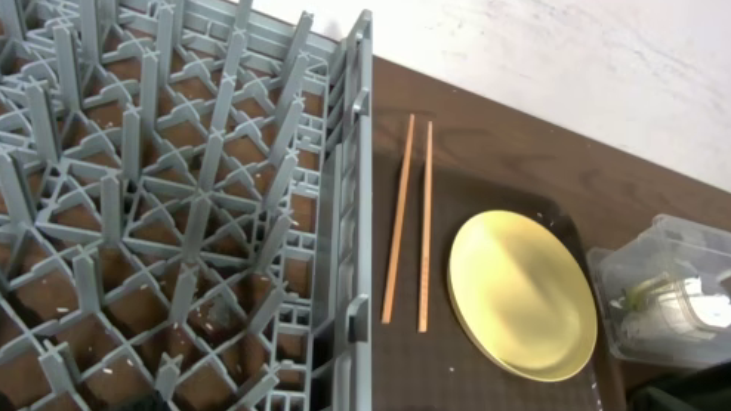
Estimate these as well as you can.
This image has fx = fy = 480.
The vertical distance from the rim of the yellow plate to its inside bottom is 1.6cm.
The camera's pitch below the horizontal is 50 degrees.
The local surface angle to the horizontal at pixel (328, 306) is 80 degrees.
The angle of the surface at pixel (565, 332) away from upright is 80 degrees.
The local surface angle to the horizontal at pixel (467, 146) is 0 degrees.
